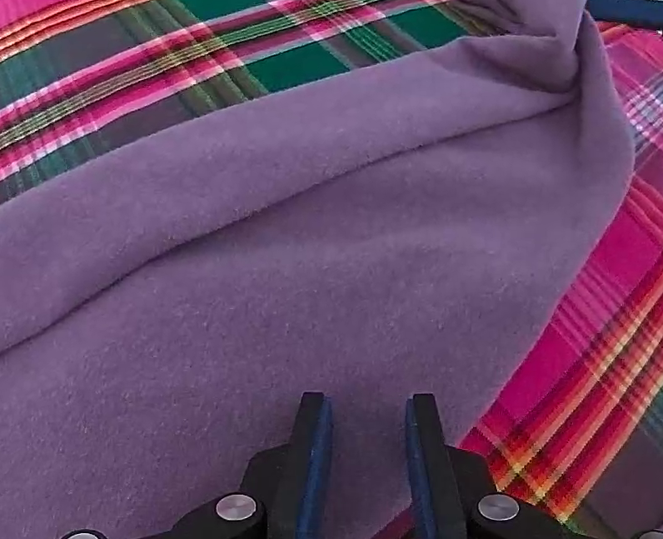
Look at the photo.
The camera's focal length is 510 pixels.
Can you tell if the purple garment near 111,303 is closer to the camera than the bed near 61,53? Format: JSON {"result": true}
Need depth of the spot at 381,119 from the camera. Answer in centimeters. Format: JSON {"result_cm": 17.2}
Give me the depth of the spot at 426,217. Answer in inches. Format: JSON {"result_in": 6.3}
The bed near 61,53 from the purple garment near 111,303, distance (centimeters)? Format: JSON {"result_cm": 13.2}
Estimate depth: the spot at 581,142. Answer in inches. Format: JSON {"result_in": 7.6}
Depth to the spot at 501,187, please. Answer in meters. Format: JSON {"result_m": 0.173}
